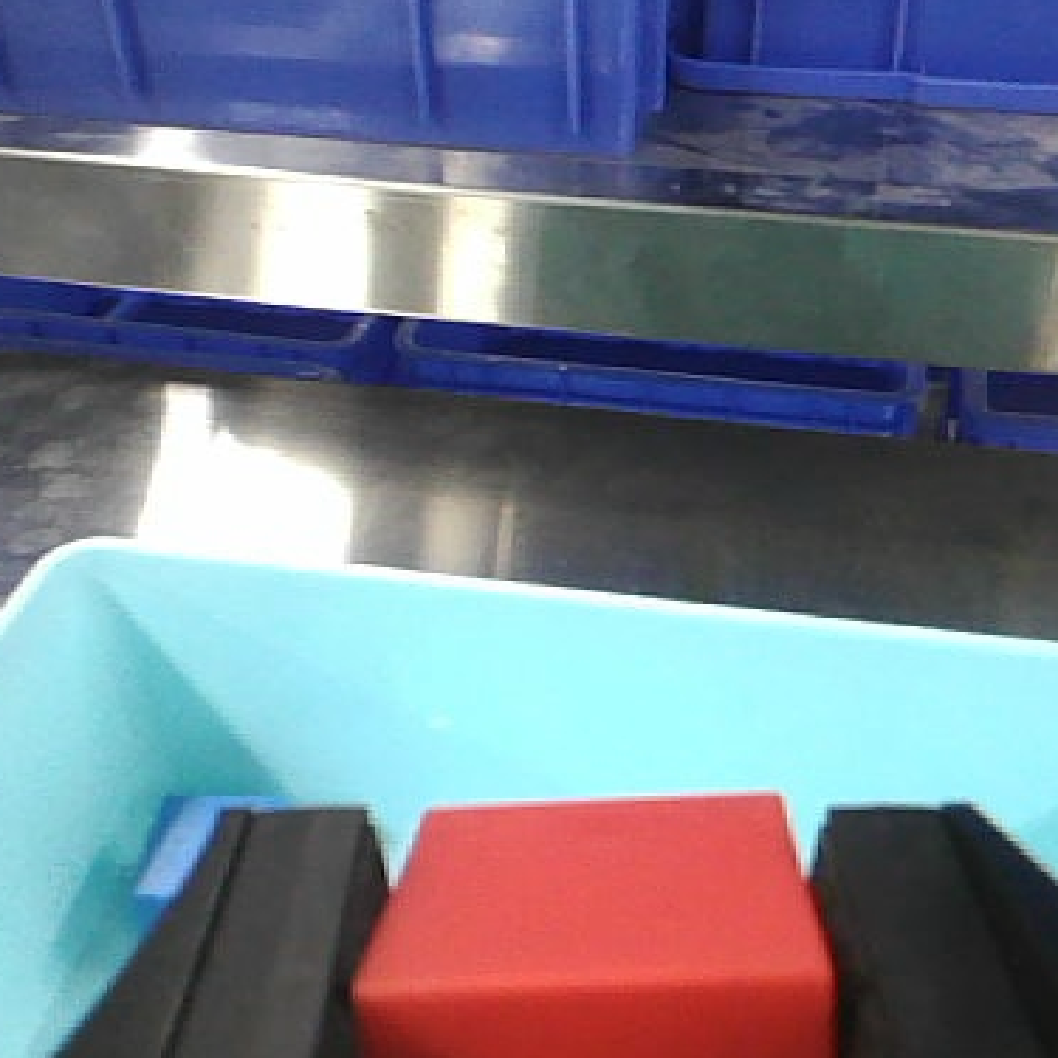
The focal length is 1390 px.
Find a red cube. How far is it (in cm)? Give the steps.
Position in the image: (593, 991)
Edge pixels: (362, 1025), (834, 1020)
Span in the image = sqrt((834 - 362)**2 + (1025 - 1020)**2) = 472 px
Actual span ~ 3.2 cm
Depth = focal length * actual span / span in the image = 1390 * 3.2 / 472 = 9.4 cm
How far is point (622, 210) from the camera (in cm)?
54.4
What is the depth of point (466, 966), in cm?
9.5
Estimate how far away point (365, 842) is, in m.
0.106
